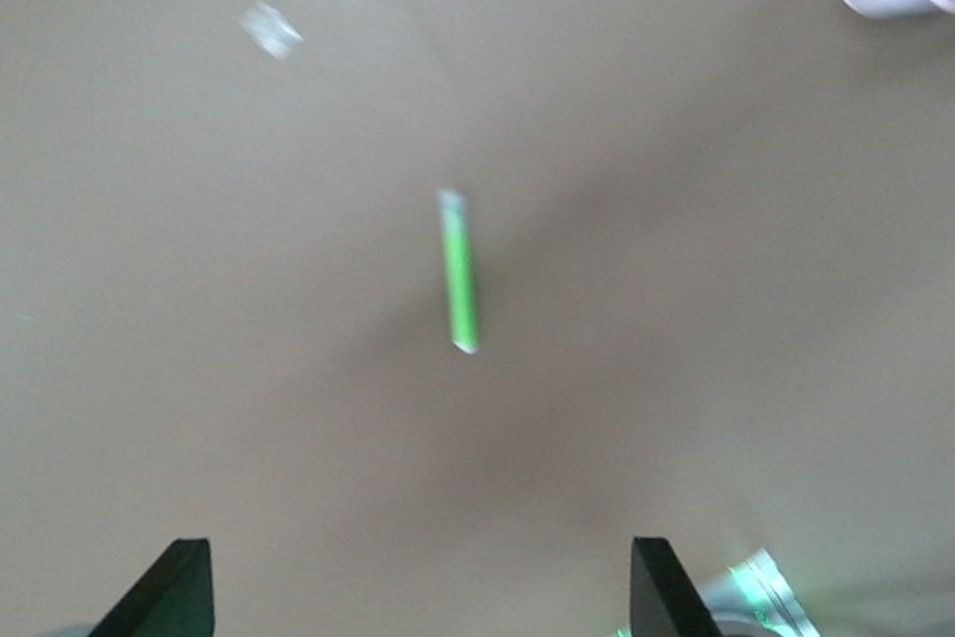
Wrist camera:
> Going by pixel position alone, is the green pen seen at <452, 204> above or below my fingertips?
The green pen seen at <452, 204> appears above the fingertips in the frame.
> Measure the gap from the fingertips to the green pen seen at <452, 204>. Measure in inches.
The gap is 16.1 in.
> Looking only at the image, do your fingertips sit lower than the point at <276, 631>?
No.
